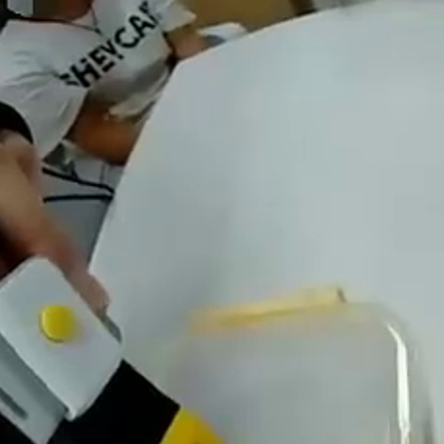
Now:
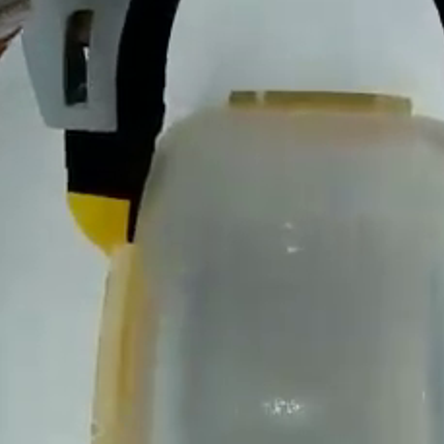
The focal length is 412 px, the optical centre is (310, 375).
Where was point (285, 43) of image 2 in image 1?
[405, 82]
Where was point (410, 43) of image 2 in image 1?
out of view
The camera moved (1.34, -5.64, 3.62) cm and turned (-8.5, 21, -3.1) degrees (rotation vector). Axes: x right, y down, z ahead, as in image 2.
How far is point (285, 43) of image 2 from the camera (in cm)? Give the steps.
Match in image 1: (405, 82)
Lens distortion: too large to triangulate
Depth ~ 21.0 cm
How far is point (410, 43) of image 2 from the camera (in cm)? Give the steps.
Match in image 1: out of view, so can't triangulate
Depth ~ 21.6 cm
